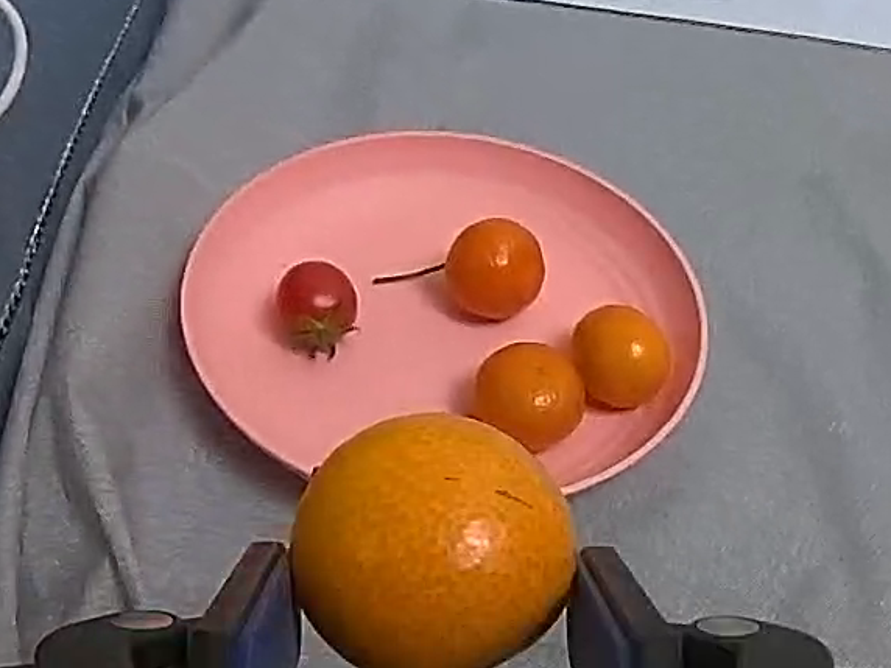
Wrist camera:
Q1. Verify: width of the orange > 5cm? True or false?
A1. false

Q2. From where this photo was taken, how far away is the pink plate in cm?
A2. 46

